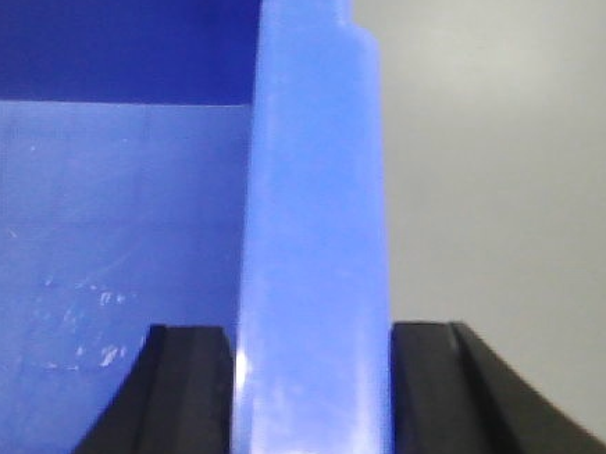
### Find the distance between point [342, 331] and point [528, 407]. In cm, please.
2.6 cm

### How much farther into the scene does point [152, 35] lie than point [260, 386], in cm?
16.3 cm

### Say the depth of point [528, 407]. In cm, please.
8.8 cm

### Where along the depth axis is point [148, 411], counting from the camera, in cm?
8.7 cm

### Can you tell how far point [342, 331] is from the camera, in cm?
9.9 cm

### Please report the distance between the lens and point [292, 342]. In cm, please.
9.8 cm

